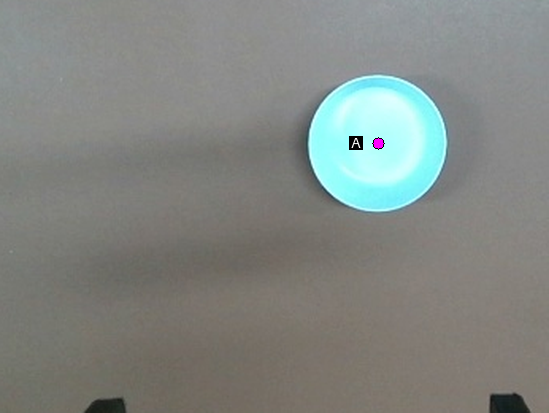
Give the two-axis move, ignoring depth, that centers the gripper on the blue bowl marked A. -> Adjust 1.6 in to the right and 1.9 in up.
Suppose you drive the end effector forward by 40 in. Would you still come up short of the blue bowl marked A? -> no
